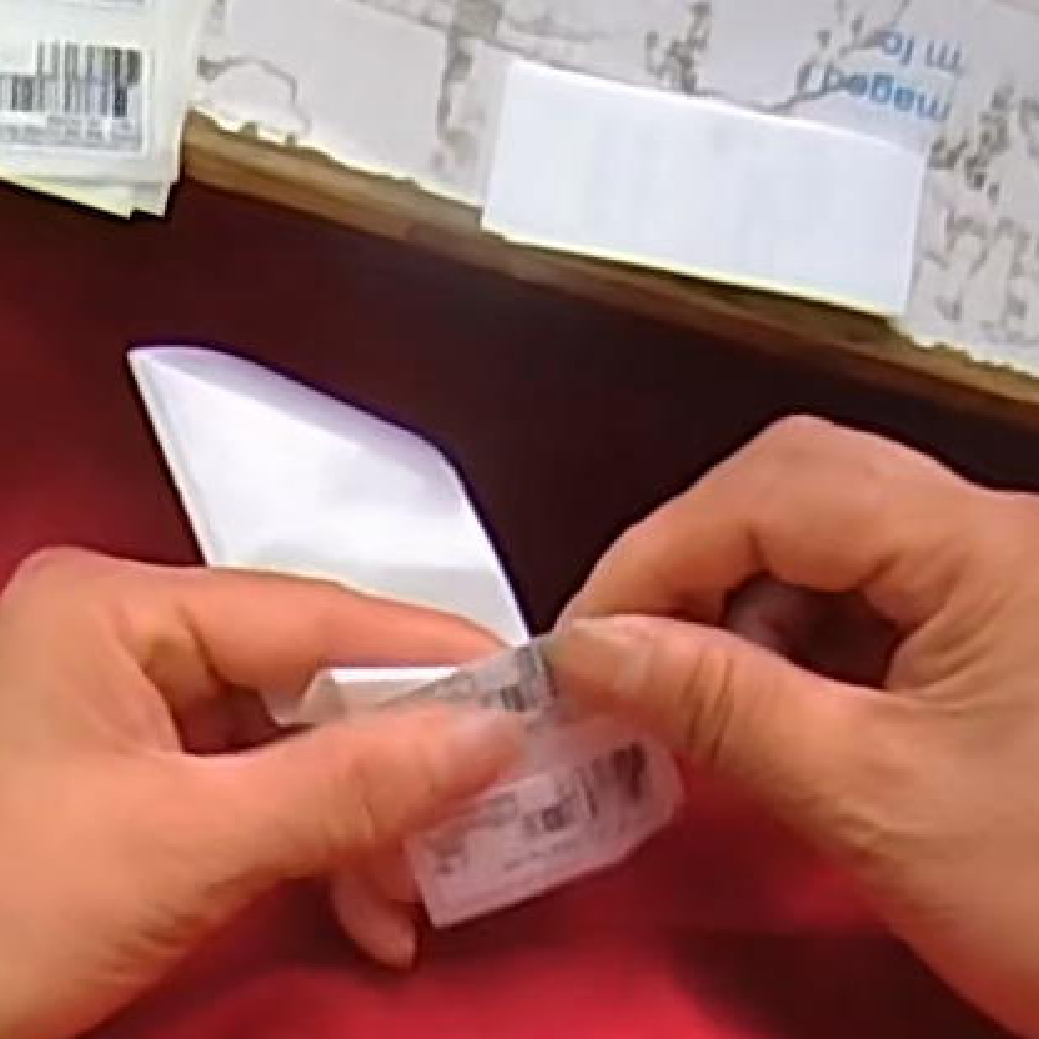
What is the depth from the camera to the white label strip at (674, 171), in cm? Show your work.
Opposite edges: (490, 149), (916, 235)
Physical span parallel to the image plane ≈ 7.9 cm
Span in pixels = √((916 − 490)² + (235 − 149)²) = 435 px
Focal length ≈ 1670 px
Depth = focal length × physical span ÷ span in pixels = 1670 × 7.9 ÷ 435 = 30.3 cm
